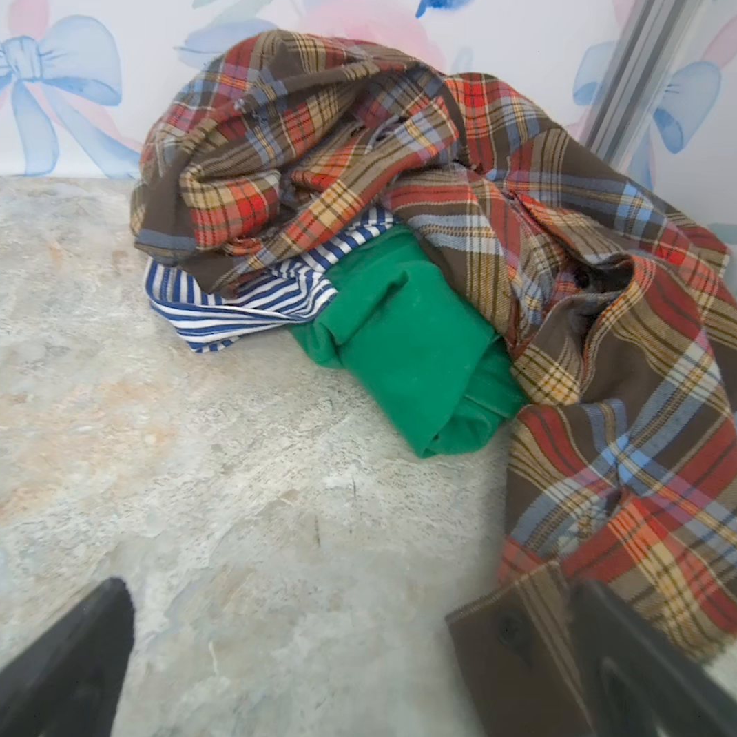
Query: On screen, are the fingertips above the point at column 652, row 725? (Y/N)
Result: Y.
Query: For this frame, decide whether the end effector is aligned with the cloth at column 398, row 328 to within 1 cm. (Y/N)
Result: N.
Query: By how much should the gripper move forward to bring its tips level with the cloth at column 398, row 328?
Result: 0.146 m.
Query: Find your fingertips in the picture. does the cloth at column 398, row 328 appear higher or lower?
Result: Higher.
